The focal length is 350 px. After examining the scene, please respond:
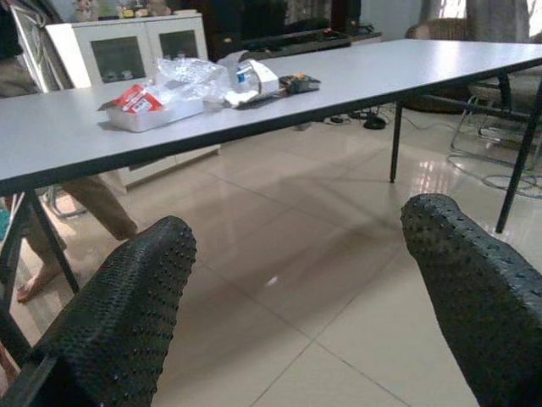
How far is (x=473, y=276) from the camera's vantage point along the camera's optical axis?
0.069 m

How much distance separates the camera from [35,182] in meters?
0.472

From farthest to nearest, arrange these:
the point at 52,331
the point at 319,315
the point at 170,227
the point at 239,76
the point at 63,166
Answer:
the point at 319,315 > the point at 239,76 > the point at 63,166 > the point at 170,227 > the point at 52,331

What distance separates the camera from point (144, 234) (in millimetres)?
88

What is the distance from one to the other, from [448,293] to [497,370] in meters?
0.018

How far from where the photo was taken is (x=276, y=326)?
1067 millimetres

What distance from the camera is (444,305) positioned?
79 millimetres

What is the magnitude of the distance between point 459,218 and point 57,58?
209.2 cm

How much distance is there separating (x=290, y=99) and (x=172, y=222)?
650mm

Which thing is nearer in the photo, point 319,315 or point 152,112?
point 152,112

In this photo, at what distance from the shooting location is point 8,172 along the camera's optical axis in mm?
466

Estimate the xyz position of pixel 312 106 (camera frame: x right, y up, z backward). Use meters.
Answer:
(0.075, 0.192, -0.654)

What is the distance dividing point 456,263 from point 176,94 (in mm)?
620

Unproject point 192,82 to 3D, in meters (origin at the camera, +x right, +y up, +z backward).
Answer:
(-0.149, 0.230, -0.634)

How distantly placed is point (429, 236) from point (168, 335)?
0.227ft

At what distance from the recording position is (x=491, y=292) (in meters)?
0.064

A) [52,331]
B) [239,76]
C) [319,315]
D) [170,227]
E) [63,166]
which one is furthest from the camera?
[319,315]

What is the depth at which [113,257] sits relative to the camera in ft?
0.252

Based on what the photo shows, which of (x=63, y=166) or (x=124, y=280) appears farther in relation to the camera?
(x=63, y=166)

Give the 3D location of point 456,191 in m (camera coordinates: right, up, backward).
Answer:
(0.882, 0.075, -1.631)

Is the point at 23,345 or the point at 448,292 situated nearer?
the point at 448,292

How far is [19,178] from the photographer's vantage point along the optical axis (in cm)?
45.8

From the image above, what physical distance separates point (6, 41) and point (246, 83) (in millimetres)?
768
